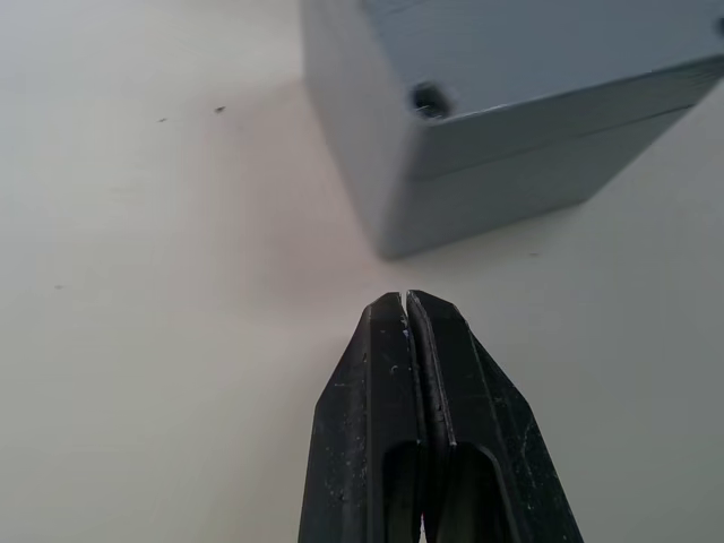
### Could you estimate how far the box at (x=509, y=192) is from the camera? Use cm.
10.5

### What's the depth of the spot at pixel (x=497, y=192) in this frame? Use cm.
10.3

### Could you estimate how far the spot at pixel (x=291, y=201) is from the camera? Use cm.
12.5

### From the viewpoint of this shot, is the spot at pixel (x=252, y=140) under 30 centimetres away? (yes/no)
yes

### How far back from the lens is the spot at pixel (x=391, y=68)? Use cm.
7.3

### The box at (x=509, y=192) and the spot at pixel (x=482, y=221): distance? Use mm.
13

